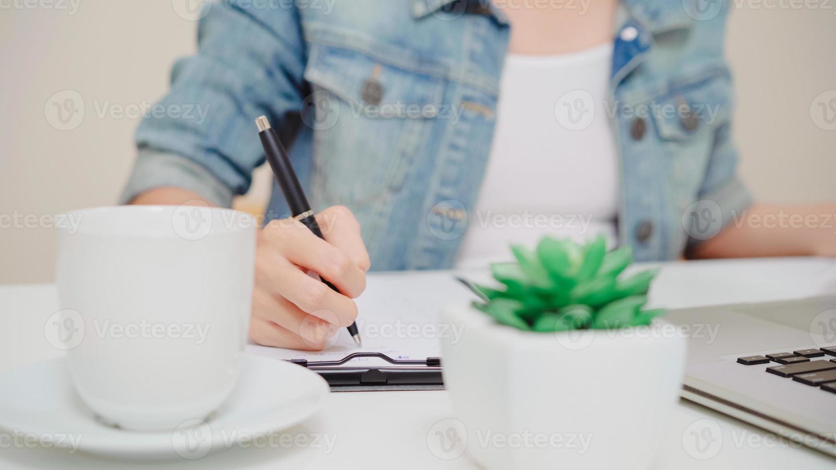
What's the actual width across the black pen? No need to be exact.
=> 1 cm
Tell me how wide the white coffee cup is. No need to be exact.
=> 8 cm
So how far away from us is the white coffee cup in this picture? No need to be exact.
=> 34 cm
Which would the camera see as farther away: the green succulent plant or the black pen?
=> the black pen
The black pen, length end to end? No need to be exact.
=> 13 cm
